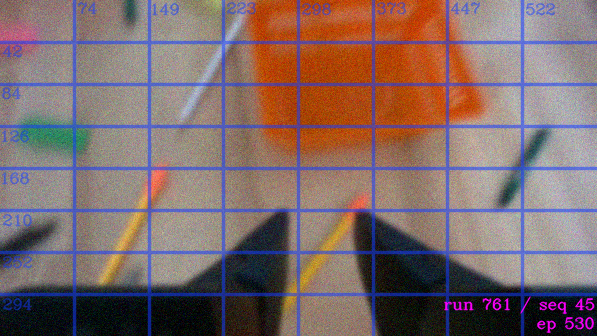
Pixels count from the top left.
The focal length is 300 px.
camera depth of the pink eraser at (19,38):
257 millimeters.
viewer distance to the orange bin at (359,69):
273 millimeters.
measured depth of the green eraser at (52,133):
236 millimeters.
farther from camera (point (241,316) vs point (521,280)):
Point (521,280).
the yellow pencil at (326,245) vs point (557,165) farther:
Point (557,165).
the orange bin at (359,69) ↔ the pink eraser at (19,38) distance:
295 millimeters.
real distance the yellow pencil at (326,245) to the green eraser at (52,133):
230 millimeters.
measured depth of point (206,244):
222 millimeters.
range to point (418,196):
244 millimeters.
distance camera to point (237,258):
70 millimeters.
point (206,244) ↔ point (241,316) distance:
189 millimeters.
